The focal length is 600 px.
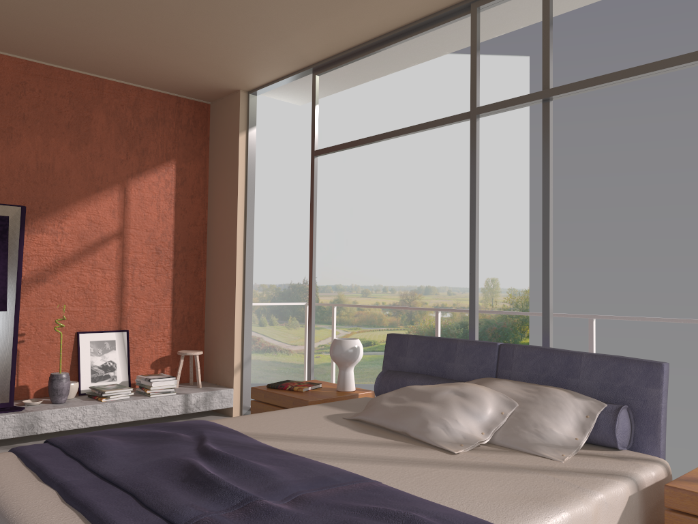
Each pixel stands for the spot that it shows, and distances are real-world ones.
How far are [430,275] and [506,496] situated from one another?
69.4 feet

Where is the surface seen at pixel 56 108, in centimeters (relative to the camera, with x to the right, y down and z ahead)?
(-256, -135, 530)

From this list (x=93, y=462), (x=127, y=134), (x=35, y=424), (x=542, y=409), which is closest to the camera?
(x=93, y=462)

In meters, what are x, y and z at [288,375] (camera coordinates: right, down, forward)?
(-2.25, 4.23, 22.54)

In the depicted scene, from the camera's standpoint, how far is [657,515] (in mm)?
2312

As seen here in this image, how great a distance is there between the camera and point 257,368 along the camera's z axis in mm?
22508

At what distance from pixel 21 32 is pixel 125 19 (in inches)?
36.3

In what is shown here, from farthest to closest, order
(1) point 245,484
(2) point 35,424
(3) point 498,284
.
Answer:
(3) point 498,284
(2) point 35,424
(1) point 245,484

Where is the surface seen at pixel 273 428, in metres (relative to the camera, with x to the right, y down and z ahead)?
(-0.36, 0.79, 2.89)

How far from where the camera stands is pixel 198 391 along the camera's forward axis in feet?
18.2

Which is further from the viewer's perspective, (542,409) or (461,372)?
(461,372)

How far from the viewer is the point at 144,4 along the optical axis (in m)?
4.13

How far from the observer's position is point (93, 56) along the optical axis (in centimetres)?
510

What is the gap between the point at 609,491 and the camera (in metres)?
2.08

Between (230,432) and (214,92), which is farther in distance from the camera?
(214,92)

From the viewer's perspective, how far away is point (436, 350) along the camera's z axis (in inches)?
139

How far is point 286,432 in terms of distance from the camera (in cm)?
279

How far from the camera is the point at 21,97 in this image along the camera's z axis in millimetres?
5112

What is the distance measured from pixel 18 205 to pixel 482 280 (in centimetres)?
1966

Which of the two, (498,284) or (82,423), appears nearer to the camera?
(82,423)

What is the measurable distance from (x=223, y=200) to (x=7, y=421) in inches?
106

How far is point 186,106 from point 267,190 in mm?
16771

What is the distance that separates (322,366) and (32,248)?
1801cm
